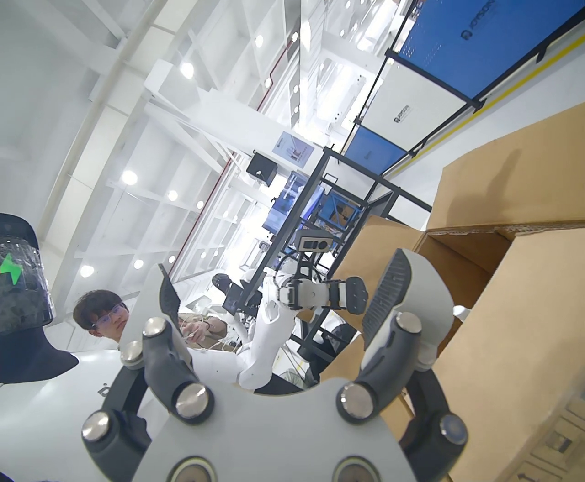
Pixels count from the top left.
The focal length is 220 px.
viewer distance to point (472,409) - 17 centimeters
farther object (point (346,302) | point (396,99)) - point (396,99)
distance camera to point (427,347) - 7 centimeters
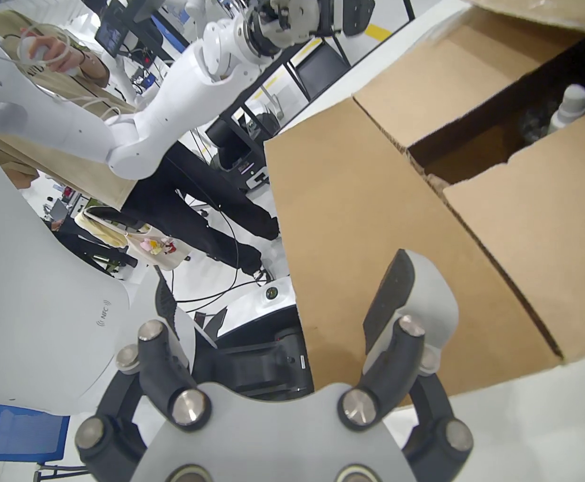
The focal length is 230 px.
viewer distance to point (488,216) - 14 centimeters
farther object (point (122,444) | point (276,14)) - point (276,14)
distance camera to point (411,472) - 5 centimeters
